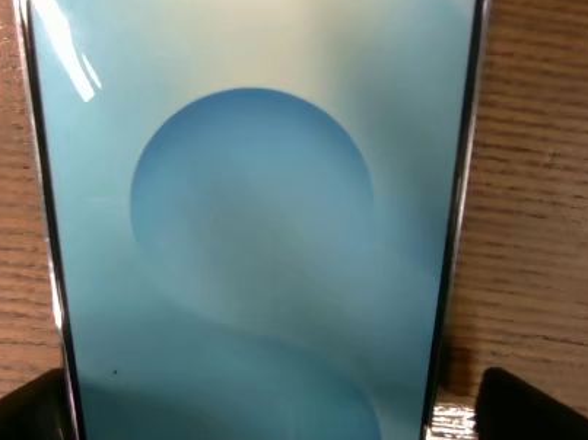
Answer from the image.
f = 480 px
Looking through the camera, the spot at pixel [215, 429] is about 9 cm away.
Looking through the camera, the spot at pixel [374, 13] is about 7 cm away.
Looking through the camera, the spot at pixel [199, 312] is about 8 cm away.
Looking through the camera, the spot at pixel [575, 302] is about 10 cm away.
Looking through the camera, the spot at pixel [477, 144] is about 9 cm away.
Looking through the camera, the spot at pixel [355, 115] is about 8 cm away.
